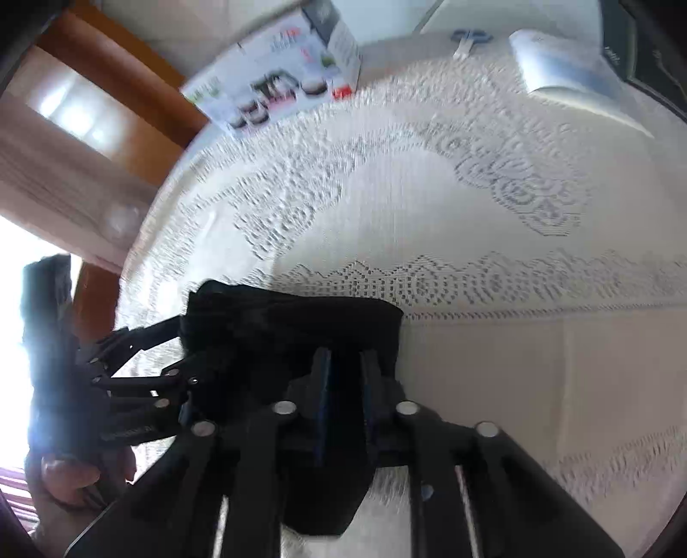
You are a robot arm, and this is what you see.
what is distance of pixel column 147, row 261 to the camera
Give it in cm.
38.3
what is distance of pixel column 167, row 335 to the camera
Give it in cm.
20.1
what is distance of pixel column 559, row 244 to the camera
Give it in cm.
12.9
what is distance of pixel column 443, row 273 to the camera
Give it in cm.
16.3
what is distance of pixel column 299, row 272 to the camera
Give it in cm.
21.5
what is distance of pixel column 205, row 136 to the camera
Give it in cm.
43.3
